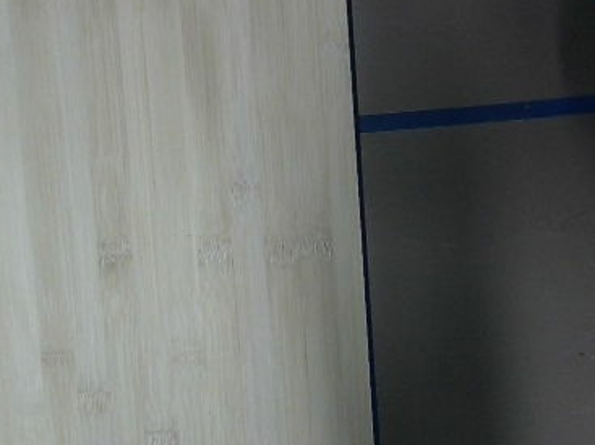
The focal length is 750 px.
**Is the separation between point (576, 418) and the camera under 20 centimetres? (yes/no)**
No.

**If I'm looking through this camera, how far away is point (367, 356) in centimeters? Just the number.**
43.9

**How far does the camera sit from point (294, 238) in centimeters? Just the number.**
42.9

